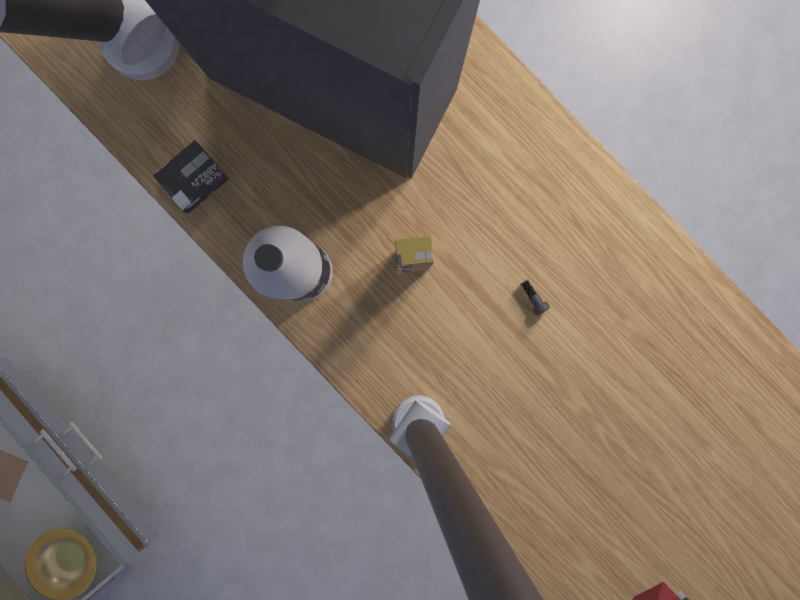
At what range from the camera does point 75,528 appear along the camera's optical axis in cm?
179.3

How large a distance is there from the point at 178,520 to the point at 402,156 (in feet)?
4.877

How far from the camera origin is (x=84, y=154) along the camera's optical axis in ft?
6.841

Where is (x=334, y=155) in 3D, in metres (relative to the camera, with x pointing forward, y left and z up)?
(1.134, 0.100, 0.221)

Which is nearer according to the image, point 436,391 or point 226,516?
point 436,391

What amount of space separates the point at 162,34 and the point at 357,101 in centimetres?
41.7

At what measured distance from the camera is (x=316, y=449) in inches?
81.65

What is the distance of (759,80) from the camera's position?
208.9 centimetres

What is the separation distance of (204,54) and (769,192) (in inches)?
67.07

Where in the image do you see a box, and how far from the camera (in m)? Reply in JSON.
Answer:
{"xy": [414, 254], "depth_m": 0.949}

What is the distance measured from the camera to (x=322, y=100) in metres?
0.897

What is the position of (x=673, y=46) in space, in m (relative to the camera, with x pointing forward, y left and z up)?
(2.090, -0.770, 0.713)

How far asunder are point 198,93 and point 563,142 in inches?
22.15

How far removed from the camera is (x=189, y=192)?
1.105 meters

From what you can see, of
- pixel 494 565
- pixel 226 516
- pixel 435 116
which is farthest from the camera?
pixel 226 516

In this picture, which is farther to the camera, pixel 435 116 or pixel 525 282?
pixel 525 282

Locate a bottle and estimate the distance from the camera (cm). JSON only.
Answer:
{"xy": [286, 265], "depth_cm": 84.9}

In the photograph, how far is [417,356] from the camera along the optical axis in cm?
113.0

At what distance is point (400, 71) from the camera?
26.10 inches
